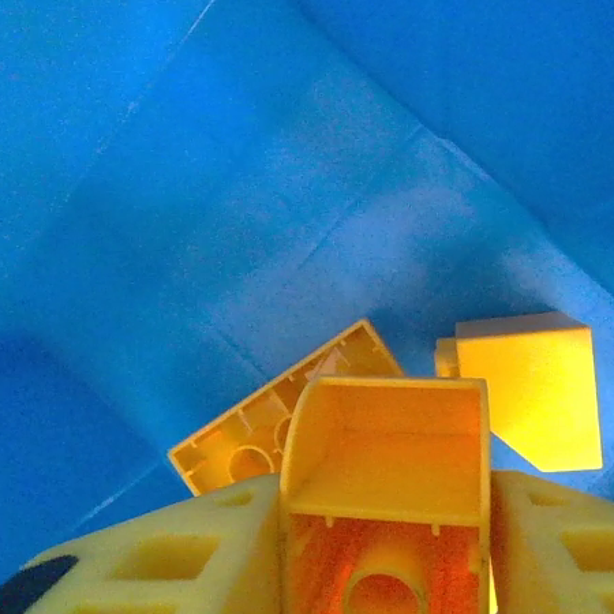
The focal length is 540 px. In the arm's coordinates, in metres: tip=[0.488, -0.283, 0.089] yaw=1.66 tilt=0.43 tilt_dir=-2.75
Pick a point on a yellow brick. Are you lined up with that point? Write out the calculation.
Yellow brick: at (386, 445)
Where the gripper would land: (388, 502)
Offset right in the image ≈ -0.001 m
Offset up in the image ≈ 0.009 m
Image right, in the arm's axes = (cos(yaw), sin(yaw)) = (cos(1.66), sin(1.66)) = (-0.089, 0.996)
Image up, in the arm's axes = (-sin(yaw), cos(yaw)) = (-0.996, -0.089)
Move = offset right × image right + offset up × image up = -0.001 × (-0.089, 0.996) + 0.009 × (-0.996, -0.089) = (-0.009, -0.002) m
Goal = tip + move = (0.488, -0.283) + (-0.009, -0.002) = (0.479, -0.285) m
Distance to move = √((-0.009)² + (-0.002)²) = 0.009 m
Lined up (within 0.02 m)? 0.009 < 0.02, so yes
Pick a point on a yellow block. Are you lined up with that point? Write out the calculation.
Yellow block: at (531, 389)
Where the gripper would land: (388, 502)
Offset right in the image ≈ 0.027 m
Offset up in the image ≈ 0.015 m
Image right, in the arm's axes = (cos(yaw), sin(yaw)) = (cos(1.66), sin(1.66)) = (-0.089, 0.996)
Image up, in the arm's axes = (-sin(yaw), cos(yaw)) = (-0.996, -0.089)
Move = offset right × image right + offset up × image up = 0.027 × (-0.089, 0.996) + 0.015 × (-0.996, -0.089) = (-0.017, 0.026) m
Goal = tip + move = (0.488, -0.283) + (-0.017, 0.026) = (0.471, -0.257) m
Distance to move = √((-0.017)² + 0.026²) = 0.031 m
Lined up (within 0.02 m)? 0.031 ≥ 0.02, so no
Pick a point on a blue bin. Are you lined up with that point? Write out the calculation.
Blue bin: at (142, 178)
Where the gripper would land: (388, 502)
Offset right in the image ≈ -0.080 m
Offset up in the image ≈ 0.069 m
Image right, in the arm's axes = (cos(yaw), sin(yaw)) = (cos(1.66), sin(1.66)) = (-0.089, 0.996)
Image up, in the arm's axes = (-sin(yaw), cos(yaw)) = (-0.996, -0.089)
Move = offset right × image right + offset up × image up = -0.080 × (-0.089, 0.996) + 0.069 × (-0.996, -0.089) = (-0.062, -0.086) m
Goal = tip + move = (0.488, -0.283) + (-0.062, -0.086) = (0.426, -0.369) m
Distance to move = √((-0.062)² + (-0.086)²) = 0.106 m
Lined up (within 0.02 m)? 0.106 ≥ 0.02, so no
